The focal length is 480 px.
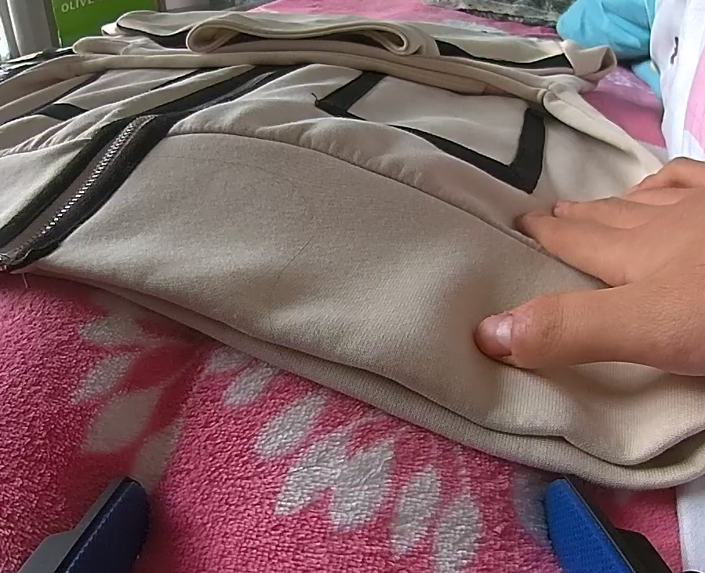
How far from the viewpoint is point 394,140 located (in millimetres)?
199

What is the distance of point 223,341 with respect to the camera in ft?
0.440

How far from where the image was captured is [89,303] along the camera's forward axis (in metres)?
0.137

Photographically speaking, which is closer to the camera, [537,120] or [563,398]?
[563,398]

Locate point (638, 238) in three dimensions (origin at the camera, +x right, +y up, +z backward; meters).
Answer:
(0.090, 0.018, -0.134)

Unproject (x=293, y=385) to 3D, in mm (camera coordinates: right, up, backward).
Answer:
(-16, -26, -127)

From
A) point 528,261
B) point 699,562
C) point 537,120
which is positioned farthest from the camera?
point 537,120

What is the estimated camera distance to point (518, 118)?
294 millimetres

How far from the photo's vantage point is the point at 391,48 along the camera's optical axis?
312 millimetres

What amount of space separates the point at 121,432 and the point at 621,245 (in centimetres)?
15.9

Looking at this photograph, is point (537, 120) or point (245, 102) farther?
point (537, 120)

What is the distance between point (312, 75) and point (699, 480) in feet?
0.948

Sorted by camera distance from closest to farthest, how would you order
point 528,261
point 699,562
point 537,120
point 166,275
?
point 699,562, point 166,275, point 528,261, point 537,120

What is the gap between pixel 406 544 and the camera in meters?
0.096

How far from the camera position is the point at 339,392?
0.126 meters

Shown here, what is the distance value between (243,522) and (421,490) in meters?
0.042

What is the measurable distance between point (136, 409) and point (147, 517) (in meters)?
0.032

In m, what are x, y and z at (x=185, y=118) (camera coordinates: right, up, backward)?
(-0.075, 0.078, -0.203)

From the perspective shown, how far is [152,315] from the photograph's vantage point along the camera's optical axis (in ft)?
0.454

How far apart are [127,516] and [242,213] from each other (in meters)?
0.104

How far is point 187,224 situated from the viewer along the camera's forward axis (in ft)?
0.507

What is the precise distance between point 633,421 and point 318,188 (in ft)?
0.422

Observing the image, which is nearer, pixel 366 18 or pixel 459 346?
pixel 459 346
